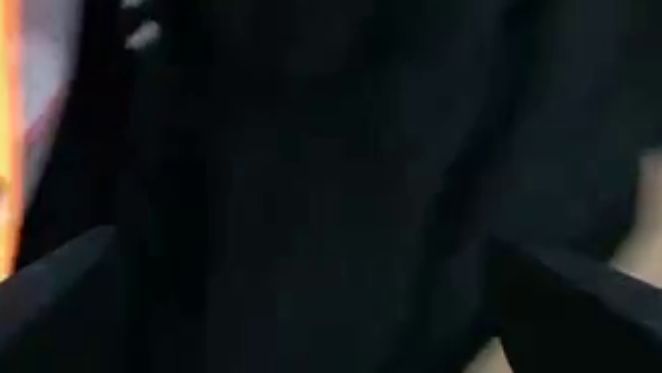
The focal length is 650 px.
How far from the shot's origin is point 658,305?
8.2 cm

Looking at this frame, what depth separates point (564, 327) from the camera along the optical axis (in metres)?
0.088

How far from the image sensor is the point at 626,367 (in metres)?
0.078

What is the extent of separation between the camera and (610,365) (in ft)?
0.262

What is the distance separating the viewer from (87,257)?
3.38 inches
